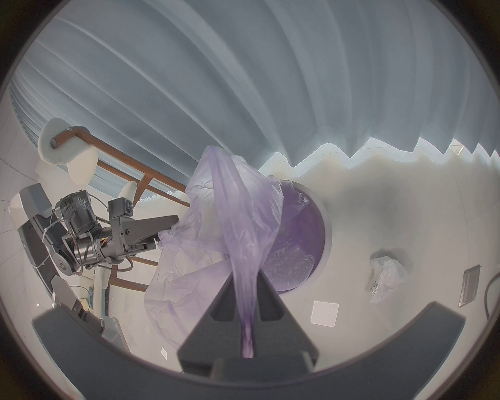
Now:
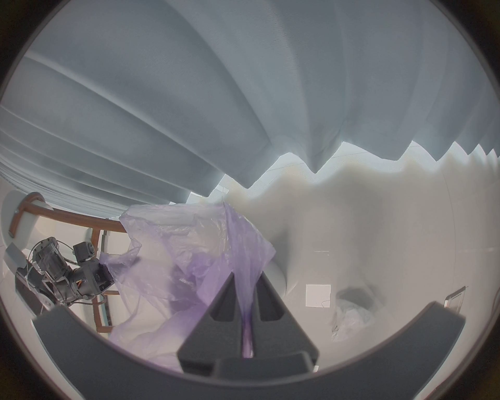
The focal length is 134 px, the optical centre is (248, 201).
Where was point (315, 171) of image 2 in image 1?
[350, 156]
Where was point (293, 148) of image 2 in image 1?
[334, 138]
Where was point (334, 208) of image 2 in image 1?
[365, 186]
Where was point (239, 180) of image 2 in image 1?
[289, 157]
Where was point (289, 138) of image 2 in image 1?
[334, 126]
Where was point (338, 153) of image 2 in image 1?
[366, 146]
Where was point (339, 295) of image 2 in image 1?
[374, 256]
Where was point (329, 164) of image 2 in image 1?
[360, 155]
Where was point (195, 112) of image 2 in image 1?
[281, 92]
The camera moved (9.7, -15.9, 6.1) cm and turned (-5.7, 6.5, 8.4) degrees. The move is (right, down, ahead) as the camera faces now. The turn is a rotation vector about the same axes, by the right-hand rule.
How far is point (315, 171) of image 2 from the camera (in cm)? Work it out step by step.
Match in image 1: (350, 156)
Lens distortion: too large to triangulate
Estimated depth ≈ 32.5 cm
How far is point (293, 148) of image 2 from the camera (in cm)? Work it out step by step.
Match in image 1: (334, 138)
Lens distortion: too large to triangulate
Estimated depth ≈ 30.5 cm
